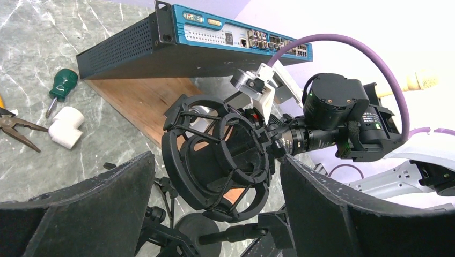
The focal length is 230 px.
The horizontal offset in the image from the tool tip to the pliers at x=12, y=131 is 316 mm left.
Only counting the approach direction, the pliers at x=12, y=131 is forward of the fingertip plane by 131 mm.
